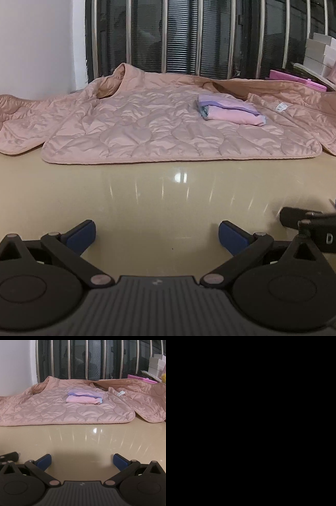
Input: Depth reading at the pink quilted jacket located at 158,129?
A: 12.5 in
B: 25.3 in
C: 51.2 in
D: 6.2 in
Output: A
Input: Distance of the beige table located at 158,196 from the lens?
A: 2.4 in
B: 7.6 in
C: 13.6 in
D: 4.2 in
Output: B
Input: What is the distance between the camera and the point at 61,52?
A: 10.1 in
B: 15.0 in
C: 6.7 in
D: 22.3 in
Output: D
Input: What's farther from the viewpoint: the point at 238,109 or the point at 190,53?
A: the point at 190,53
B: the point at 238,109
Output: A
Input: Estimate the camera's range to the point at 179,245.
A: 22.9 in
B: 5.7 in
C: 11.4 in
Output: B
